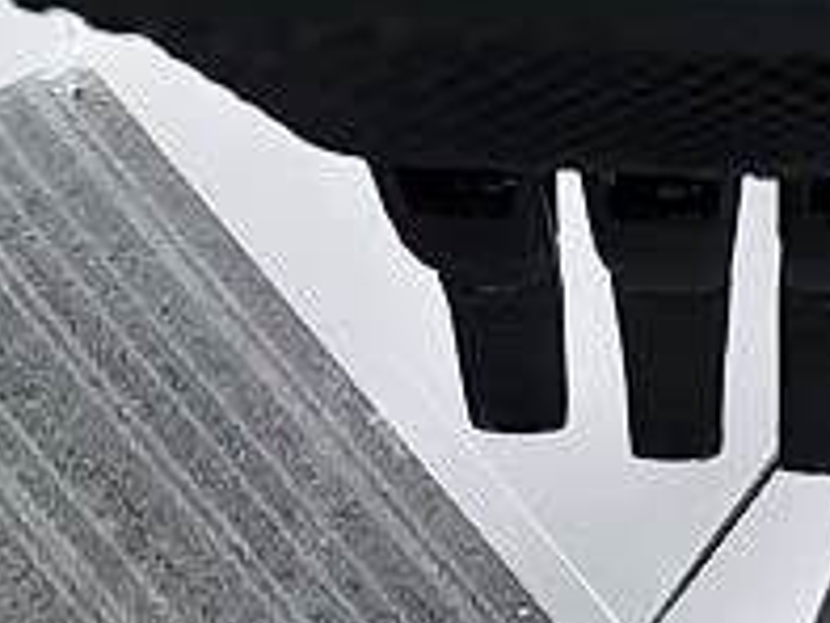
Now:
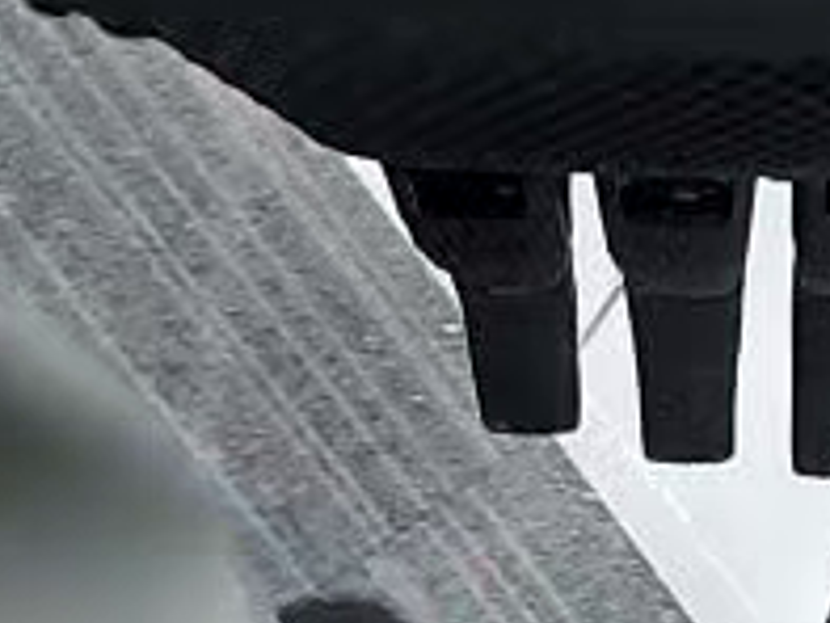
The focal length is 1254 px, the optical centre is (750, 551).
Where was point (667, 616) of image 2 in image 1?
out of view
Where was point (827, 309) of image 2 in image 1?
on the gripper
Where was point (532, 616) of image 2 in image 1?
out of view
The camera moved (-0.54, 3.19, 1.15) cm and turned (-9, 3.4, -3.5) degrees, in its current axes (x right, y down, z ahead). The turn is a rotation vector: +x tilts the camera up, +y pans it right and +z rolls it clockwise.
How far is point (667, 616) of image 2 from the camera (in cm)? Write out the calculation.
Same point in image 1: out of view, so can't triangulate
Depth by eye ≈ 61.9 cm
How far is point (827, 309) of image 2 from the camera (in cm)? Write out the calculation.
Same point in image 1: it moves with the camera, so can't triangulate
Depth by eye ≈ 13.1 cm
